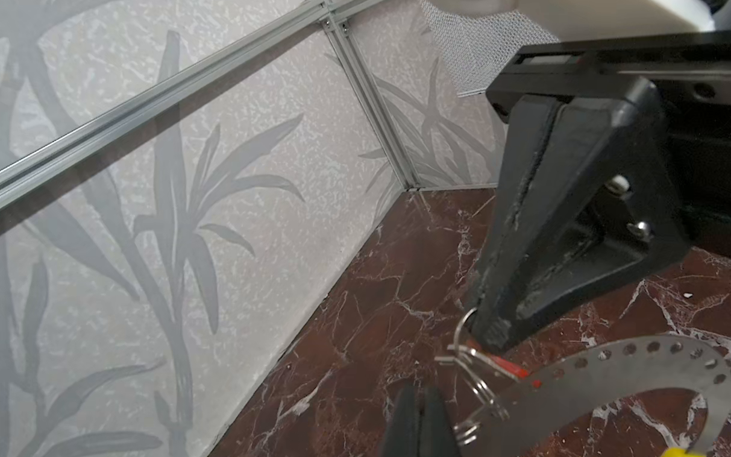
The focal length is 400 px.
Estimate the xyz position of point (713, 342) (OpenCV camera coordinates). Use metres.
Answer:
(0.334, 0.102, 0.358)

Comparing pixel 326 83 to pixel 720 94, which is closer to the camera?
pixel 720 94

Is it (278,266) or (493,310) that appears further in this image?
(278,266)

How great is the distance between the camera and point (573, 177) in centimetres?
11.0

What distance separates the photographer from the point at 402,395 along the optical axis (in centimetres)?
9.4

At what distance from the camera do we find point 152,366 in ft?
1.96

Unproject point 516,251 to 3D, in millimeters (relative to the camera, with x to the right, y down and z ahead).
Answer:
(47, 6, 123)

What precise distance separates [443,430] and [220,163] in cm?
62.7

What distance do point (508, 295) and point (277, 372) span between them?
23.01 inches

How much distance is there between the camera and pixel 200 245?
0.63 meters

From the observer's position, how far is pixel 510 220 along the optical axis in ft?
0.42

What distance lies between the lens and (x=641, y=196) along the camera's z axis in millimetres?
116

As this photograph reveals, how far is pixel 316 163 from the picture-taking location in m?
0.77

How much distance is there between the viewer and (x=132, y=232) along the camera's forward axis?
0.57m

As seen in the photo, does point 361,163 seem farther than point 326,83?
Yes

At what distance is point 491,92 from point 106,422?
1.977ft

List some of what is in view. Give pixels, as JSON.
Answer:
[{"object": "keyring", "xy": [627, 375]}]

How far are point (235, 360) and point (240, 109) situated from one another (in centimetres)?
36.2
